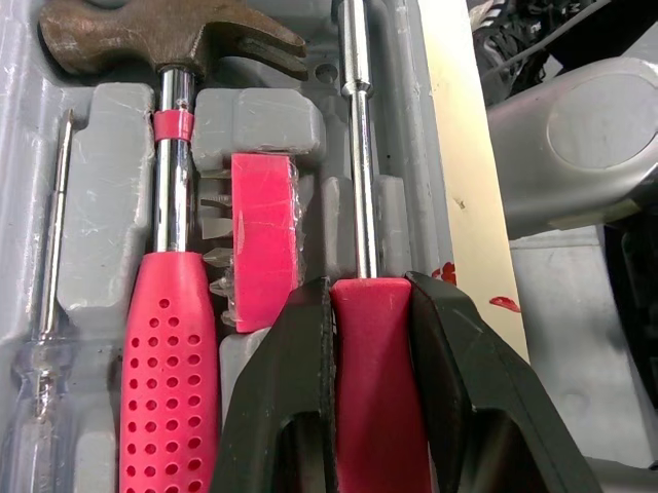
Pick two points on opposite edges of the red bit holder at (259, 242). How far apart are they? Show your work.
Physical span ≈ 1.5 cm
Endpoints: (233, 243), (297, 241)
Span in pixels = sqrt((297 - 233)^2 + (243 - 241)^2) = 64 px
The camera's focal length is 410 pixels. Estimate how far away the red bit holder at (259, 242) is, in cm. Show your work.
Depth = focal length * physical span / span in pixels = 410 * 1.5 / 64 = 9.6 cm
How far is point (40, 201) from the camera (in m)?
0.097
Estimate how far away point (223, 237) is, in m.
0.106
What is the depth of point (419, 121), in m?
0.110
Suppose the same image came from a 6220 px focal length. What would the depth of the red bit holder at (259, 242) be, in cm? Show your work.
Depth = focal length * physical span / span in pixels = 6220 * 1.5 / 64 = 145.8 cm
